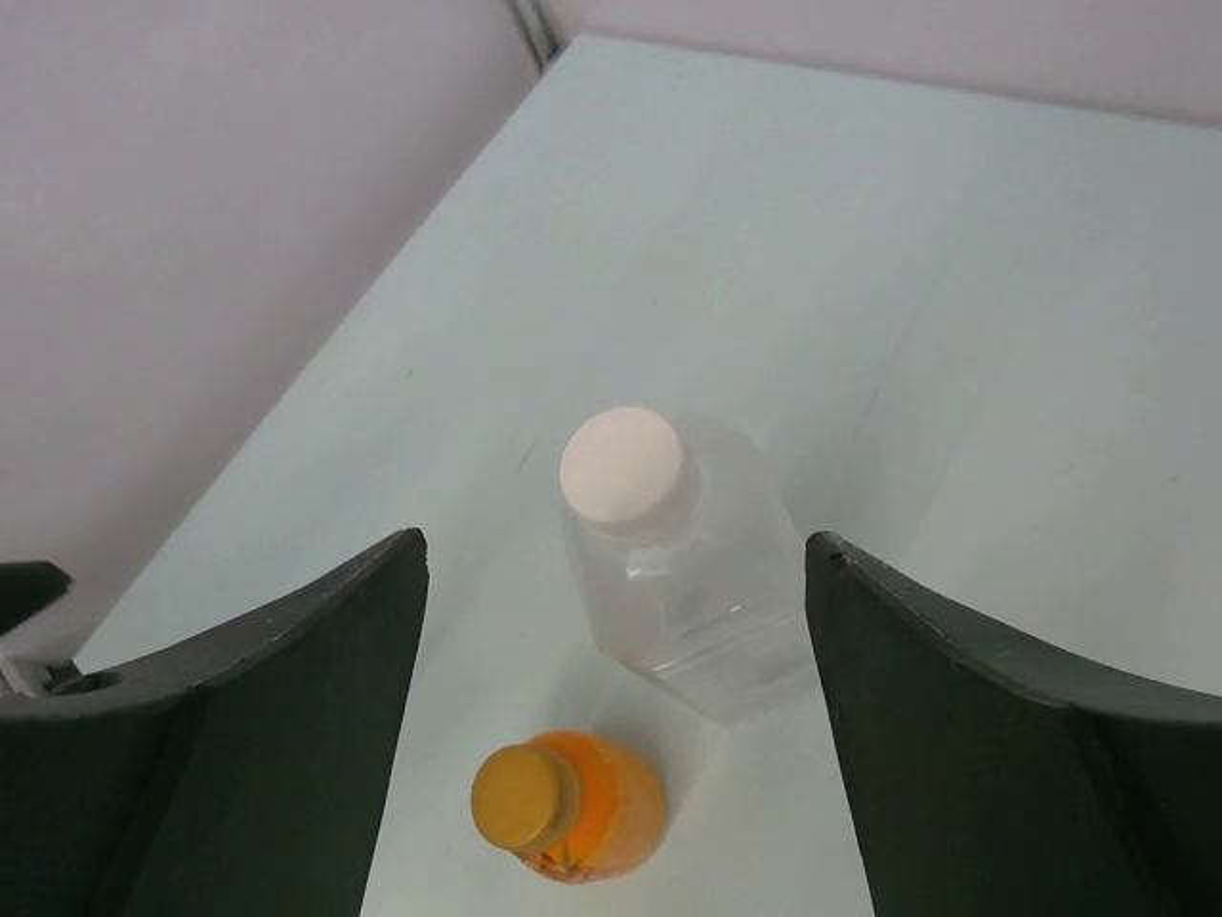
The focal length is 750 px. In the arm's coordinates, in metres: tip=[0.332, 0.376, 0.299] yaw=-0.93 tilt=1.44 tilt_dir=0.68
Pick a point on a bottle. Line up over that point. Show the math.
Bottle: pixel (566, 801)
Where the gripper would land: (805, 764)
Gap right in the image ≈ -0.083 m
Gap up in the image ≈ -0.024 m
Image right, in the arm's axes = (cos(yaw), sin(yaw)) = (cos(-0.93), sin(-0.93)) = (0.598, -0.802)
Image up, in the arm's axes = (-sin(yaw), cos(yaw)) = (0.802, 0.598)
Move = gap right × image right + gap up × image up = -0.083 × (0.598, -0.802) + (-0.024) × (0.802, 0.598) = (-0.069, 0.052) m
New position = tip + move = (0.332, 0.376) + (-0.069, 0.052) = (0.263, 0.428) m
Length of the move = √((-0.069)² + 0.052²) = 0.086 m
Lined up before the move (within 0.02 m)? 0.086 ≥ 0.02, so no
